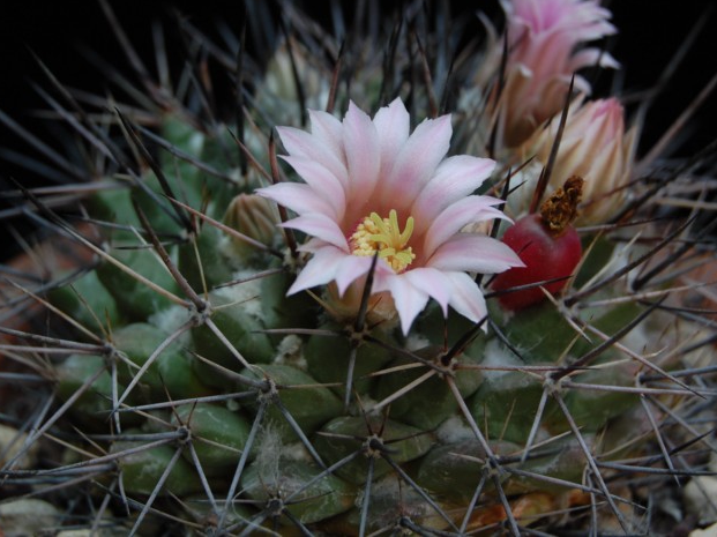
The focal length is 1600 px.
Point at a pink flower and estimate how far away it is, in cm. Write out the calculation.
Position in the image: (391, 210)
Edges: (278, 127), (484, 298)
Apparent size = √((484 − 278)² + (298 − 127)²) = 268 px
Physical size ≈ 2.7 cm
Distance from the camera = focal length × physical size / apparent size = 1600 × 2.7 / 268 = 16.1 cm
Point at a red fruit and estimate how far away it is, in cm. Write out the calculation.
Position in the image: (537, 261)
Edges: (506, 307), (569, 225)
Apparent size = √((569 − 506)² + (307 − 225)²) = 103 px
Physical size ≈ 1.1 cm
Distance from the camera = focal length × physical size / apparent size = 1600 × 1.1 / 103 = 17.1 cm
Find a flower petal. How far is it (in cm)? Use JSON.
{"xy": [360, 153], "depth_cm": 16.1}
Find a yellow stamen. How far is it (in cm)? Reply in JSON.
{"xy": [383, 239], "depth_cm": 16.1}
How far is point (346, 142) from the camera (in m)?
0.16
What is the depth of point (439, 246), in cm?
15.8
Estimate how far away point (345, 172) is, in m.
0.16
